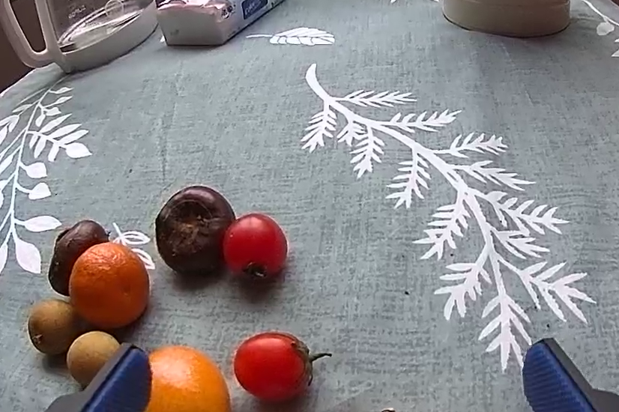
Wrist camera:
- Can you estimate how wide the tomato @ (255, 241) actually is in centimeters? Number only.
= 2.9
- Measure the tomato @ (255, 241) to the brown fruit @ (84, 234), straight line. Answer in centimeters. Number only.
= 9.0
- At what distance from the camera does the brown fruit @ (84, 234) appear in centimeters? Number only.
= 20.5
